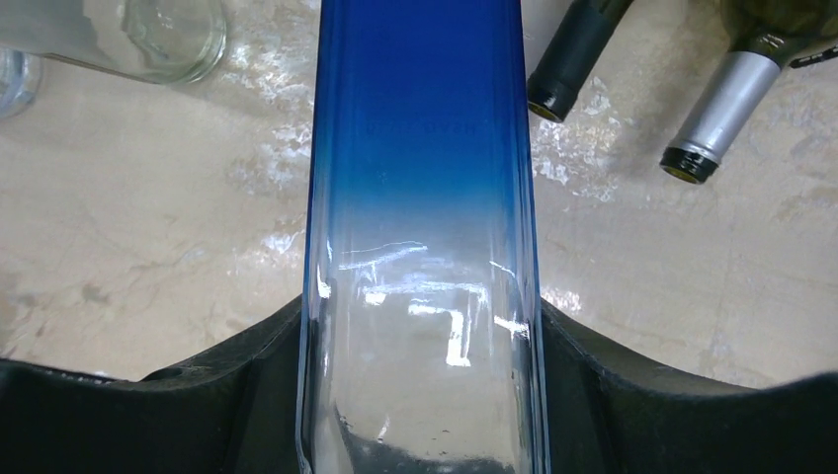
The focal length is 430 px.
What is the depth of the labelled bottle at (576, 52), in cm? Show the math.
Actual size ≈ 2.8 cm
Opposite edges: (551, 38), (595, 63)
Size in pixels = √((595 - 551)² + (63 - 38)²) = 51 px
Distance = focal length · actual size / size in pixels = 430 · 2.8 / 51 = 23.6 cm
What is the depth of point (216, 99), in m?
0.304
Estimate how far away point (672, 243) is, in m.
0.305
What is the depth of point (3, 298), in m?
0.344
